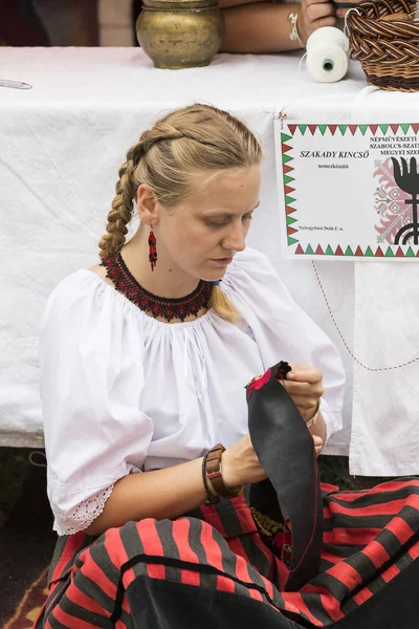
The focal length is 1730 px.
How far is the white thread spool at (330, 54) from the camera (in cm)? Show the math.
Endpoints: (327, 26), (327, 83)
Real span ≈ 8.3 cm
Apparent span = 83 − 26 = 57 px
Distance = focal length × real span / apparent span = 1730 × 8.3 / 57 = 251.9 cm
